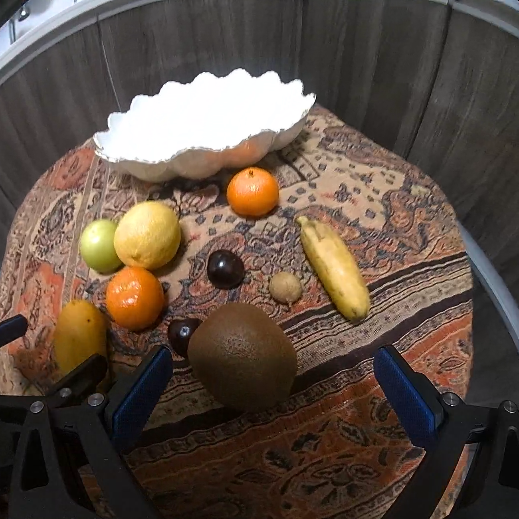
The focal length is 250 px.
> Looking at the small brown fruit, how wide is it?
23 mm
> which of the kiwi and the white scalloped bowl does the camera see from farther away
the white scalloped bowl
